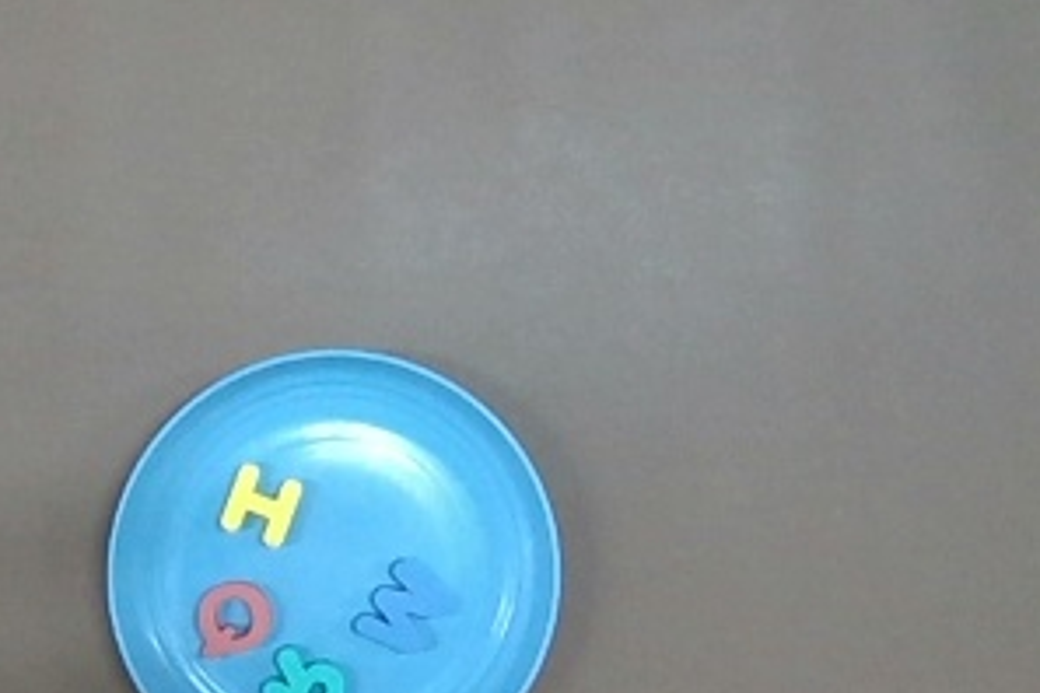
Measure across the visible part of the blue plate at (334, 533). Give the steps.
True size ~ 19.6 cm
Edge pixels: (110, 574), (558, 574)
Apparent size = 558 - 110 = 448 px
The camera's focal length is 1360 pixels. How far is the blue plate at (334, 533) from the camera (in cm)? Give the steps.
Depth = focal length * true size / apparent size = 1360 * 19.6 / 448 = 59.5 cm
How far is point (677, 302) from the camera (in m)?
0.614
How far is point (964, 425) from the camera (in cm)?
61.7
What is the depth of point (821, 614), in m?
0.617
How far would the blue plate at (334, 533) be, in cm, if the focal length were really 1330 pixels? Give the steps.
Depth = focal length * true size / apparent size = 1330 * 19.6 / 448 = 58.2 cm
